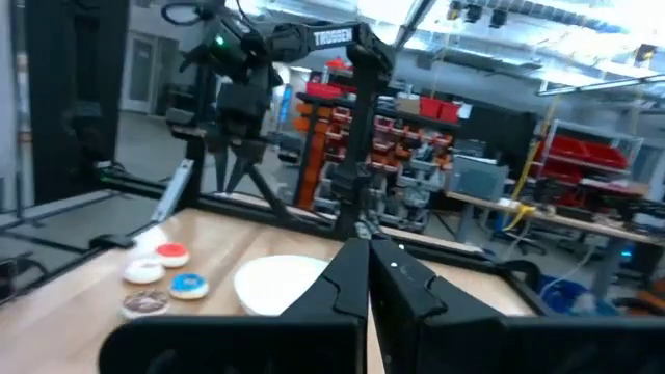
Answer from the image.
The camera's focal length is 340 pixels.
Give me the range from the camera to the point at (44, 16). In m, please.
The distance from the camera to the point at (44, 16) is 1.93 m.
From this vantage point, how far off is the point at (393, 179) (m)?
The camera is separated from the point at (393, 179) by 2.28 m.
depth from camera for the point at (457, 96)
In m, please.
The range from the camera to the point at (457, 96) is 4.34 m.
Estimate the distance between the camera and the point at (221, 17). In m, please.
The point at (221, 17) is at a depth of 0.42 m.
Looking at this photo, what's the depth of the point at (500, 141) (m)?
The point at (500, 141) is at a depth of 3.69 m.
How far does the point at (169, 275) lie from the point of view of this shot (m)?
From the viewpoint of this photo, the point at (169, 275) is 0.47 m away.
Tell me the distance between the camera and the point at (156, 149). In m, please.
The z-distance from the camera to the point at (156, 149) is 3.57 m.
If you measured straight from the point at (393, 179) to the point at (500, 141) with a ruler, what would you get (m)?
Measured in 3D, the distance from the point at (393, 179) to the point at (500, 141) is 2.07 m.
